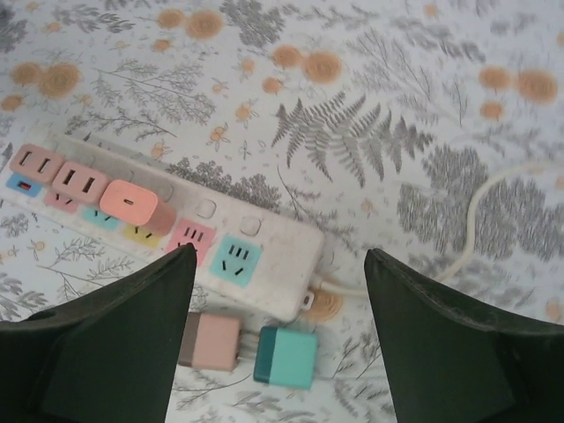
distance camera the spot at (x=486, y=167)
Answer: 0.324 metres
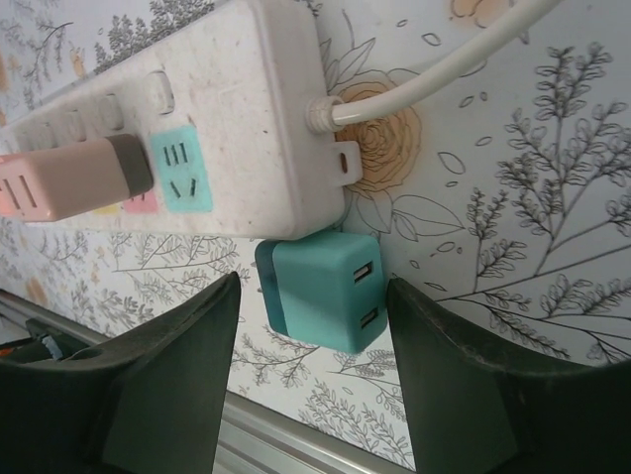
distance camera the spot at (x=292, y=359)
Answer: 0.205 metres
